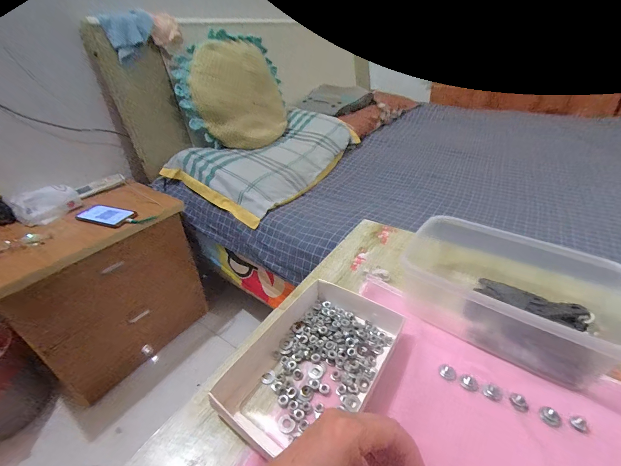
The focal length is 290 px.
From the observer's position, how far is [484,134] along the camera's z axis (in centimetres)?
130.3

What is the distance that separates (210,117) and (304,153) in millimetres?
356

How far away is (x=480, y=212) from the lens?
32.61 inches

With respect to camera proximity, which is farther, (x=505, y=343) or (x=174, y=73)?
(x=174, y=73)

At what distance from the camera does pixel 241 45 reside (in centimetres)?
124.9

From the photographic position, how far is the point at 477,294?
0.420 meters

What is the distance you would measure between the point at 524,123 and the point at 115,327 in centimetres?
180.6

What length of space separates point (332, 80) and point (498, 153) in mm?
1204

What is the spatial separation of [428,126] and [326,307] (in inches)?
48.99

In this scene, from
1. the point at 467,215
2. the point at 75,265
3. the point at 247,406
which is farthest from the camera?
the point at 467,215

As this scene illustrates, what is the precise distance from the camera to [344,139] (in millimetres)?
1165

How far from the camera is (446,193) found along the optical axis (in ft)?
2.996

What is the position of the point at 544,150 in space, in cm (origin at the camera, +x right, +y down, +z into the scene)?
(94.8, -33.5, 119.4)

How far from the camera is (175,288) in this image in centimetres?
82.4

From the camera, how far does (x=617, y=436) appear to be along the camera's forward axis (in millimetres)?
276

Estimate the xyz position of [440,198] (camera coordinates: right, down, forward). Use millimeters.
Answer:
(392, -103, 885)

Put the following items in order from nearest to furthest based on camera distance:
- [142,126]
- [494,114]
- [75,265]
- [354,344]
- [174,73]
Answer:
[354,344]
[75,265]
[142,126]
[174,73]
[494,114]

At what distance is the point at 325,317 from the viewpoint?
0.403 m

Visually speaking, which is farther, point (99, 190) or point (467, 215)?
point (99, 190)

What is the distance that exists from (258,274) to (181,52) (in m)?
1.112

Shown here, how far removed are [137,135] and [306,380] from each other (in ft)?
3.700

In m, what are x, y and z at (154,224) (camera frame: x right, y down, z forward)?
(-0.414, -0.023, 0.783)

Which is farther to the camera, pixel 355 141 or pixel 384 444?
pixel 355 141
